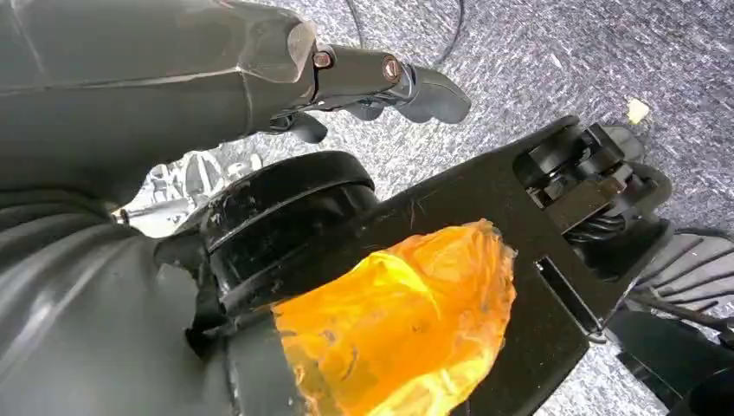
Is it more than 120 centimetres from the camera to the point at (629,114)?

No

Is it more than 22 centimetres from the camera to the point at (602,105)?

Yes

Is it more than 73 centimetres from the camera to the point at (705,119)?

No

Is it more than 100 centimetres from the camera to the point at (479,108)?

No

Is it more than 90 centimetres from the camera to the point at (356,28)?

No

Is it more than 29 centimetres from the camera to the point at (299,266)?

No

